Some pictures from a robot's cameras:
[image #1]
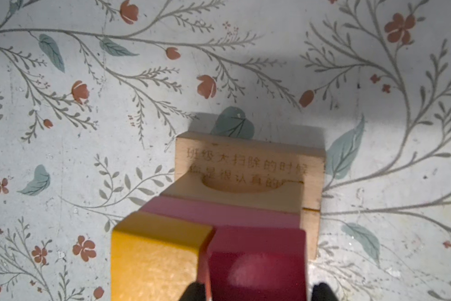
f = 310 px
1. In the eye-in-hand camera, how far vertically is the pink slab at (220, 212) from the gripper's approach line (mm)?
Up by 9 millimetres
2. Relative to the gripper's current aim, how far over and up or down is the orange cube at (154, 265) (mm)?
Left by 32 millimetres, up by 6 millimetres
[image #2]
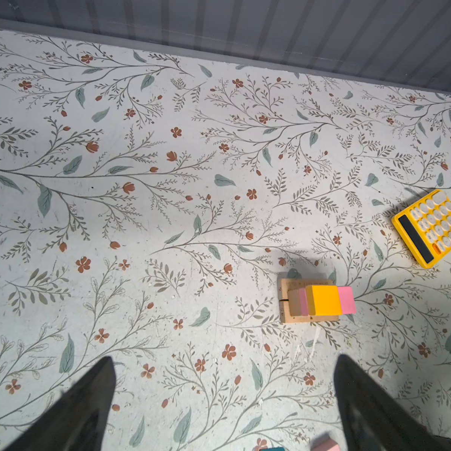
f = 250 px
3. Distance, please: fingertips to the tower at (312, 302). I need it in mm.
199 millimetres
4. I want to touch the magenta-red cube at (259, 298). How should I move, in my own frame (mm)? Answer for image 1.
Right by 1 millimetre, up by 6 millimetres, back by 4 millimetres
